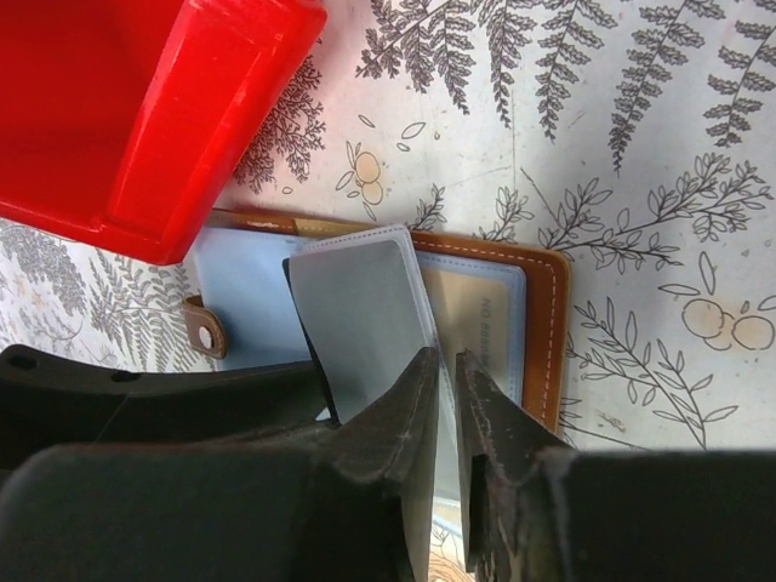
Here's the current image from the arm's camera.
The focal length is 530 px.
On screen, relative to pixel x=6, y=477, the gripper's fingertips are higher.
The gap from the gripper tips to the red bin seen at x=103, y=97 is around 0.172 m.
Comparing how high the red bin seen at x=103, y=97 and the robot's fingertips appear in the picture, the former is higher.
